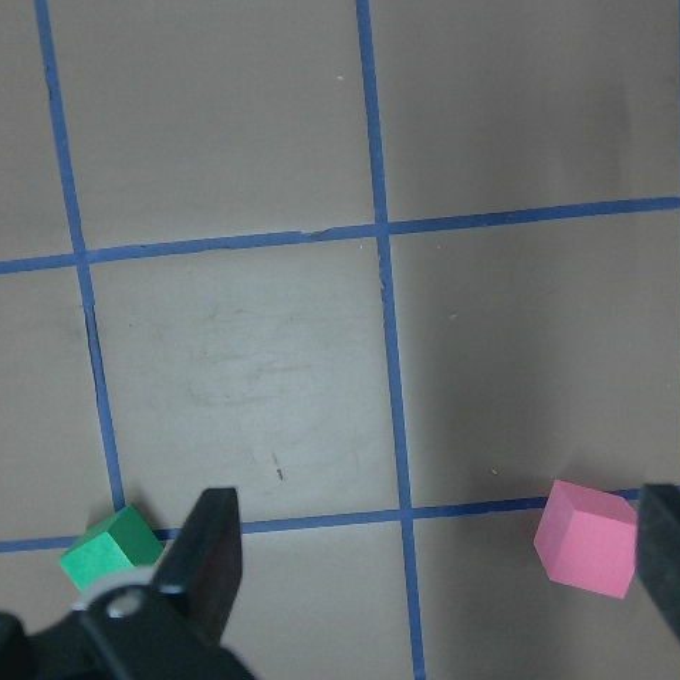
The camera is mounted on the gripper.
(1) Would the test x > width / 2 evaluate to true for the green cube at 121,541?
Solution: no
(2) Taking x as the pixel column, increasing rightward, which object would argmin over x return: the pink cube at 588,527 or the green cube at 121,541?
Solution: the green cube
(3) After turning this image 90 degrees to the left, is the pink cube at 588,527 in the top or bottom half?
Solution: top
